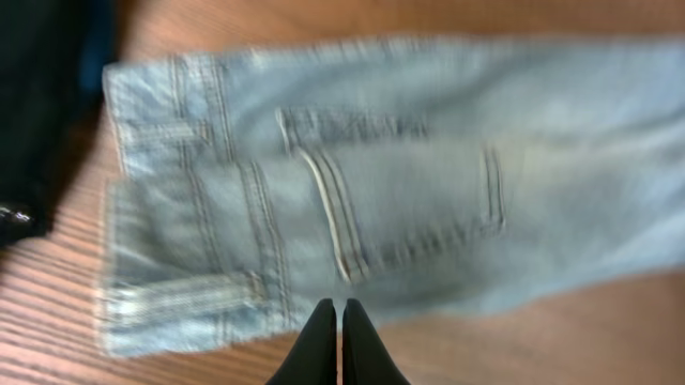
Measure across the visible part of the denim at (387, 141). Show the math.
Physical size ~ 20.5 cm
Endpoints: (380, 40), (401, 318)
Size in pixels = sqrt((401 - 380)**2 + (318 - 40)**2) = 279 px
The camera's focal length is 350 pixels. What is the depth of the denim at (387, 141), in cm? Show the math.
Depth = focal length * physical size / size in pixels = 350 * 20.5 / 279 = 25.7 cm
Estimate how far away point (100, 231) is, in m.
0.215
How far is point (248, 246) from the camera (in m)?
0.216
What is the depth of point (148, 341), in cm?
21.6
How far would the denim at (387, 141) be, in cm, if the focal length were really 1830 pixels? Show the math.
Depth = focal length * physical size / size in pixels = 1830 * 20.5 / 279 = 134.5 cm
